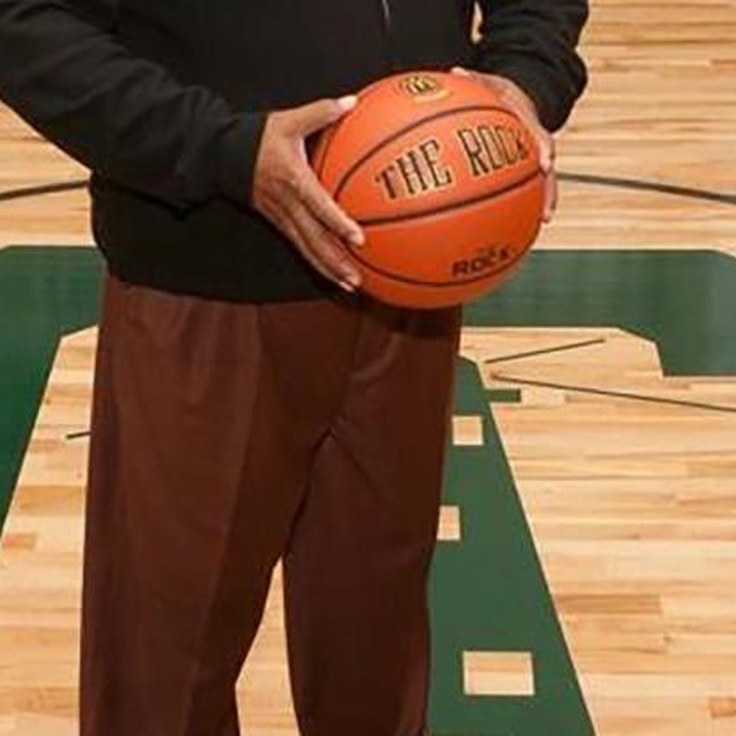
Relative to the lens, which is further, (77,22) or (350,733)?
(350,733)

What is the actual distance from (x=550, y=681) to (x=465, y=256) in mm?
1251

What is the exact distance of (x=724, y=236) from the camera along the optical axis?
5.45m

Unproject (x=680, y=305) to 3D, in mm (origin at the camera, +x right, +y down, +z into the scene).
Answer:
(646, -129, 5016)

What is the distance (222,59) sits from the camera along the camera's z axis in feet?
8.23

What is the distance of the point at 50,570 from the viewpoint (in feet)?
13.0

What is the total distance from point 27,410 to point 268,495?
193 centimetres

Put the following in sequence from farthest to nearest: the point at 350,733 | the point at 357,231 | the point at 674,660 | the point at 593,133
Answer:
the point at 593,133 > the point at 674,660 > the point at 350,733 > the point at 357,231

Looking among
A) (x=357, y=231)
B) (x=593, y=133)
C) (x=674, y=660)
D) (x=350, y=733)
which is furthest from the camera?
(x=593, y=133)

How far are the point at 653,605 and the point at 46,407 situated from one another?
4.30ft

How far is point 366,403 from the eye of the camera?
271cm

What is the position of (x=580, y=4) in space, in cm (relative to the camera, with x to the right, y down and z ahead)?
(25, -42, 280)

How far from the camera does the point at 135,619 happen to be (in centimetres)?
275

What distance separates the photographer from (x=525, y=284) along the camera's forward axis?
16.8 ft

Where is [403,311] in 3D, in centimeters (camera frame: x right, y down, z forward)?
(4, -6, 268)

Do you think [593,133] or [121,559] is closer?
[121,559]

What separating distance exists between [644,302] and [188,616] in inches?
97.3

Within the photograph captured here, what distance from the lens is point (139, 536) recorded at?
106 inches

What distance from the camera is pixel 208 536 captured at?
2679 mm

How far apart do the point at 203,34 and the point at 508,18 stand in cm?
42

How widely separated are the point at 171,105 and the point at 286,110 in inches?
4.7

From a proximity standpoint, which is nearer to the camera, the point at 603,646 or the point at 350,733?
the point at 350,733

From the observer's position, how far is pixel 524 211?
2551mm
